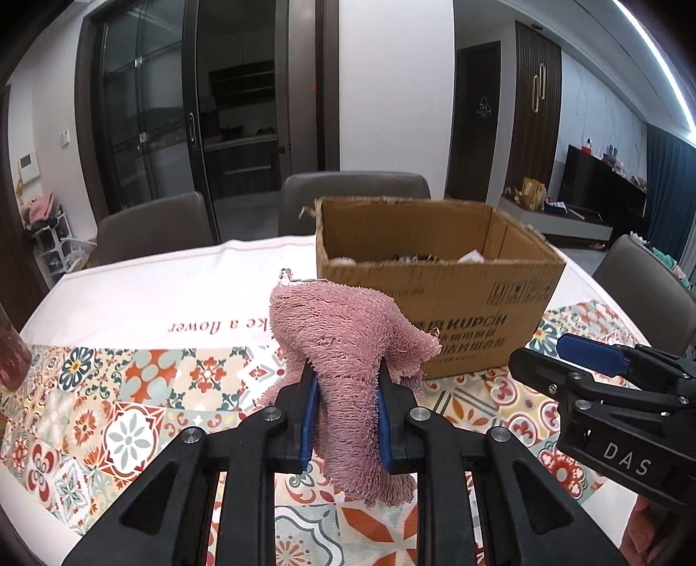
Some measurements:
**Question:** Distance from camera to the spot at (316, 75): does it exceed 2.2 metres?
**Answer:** No.

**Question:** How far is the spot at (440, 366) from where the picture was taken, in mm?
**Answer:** 256 millimetres.

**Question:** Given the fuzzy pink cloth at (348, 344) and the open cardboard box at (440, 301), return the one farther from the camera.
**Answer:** The open cardboard box.

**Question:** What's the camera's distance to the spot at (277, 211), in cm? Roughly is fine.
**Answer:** 259 centimetres.

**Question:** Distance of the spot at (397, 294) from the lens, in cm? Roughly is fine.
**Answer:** 19 centimetres.

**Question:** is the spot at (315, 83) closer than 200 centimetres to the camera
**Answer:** Yes.

